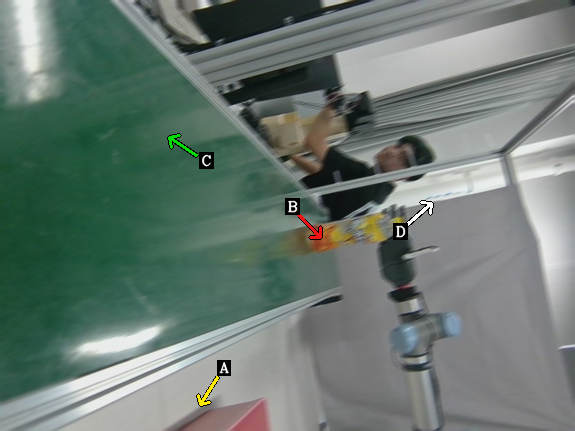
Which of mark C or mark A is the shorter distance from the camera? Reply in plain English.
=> Mark C is closest.
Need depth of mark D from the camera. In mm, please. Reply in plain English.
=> That's 1761 millimetres.
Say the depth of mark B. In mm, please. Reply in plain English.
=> It's roughly 1093 millimetres from the lens.
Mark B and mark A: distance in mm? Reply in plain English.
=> Around 508 millimetres, point to point.
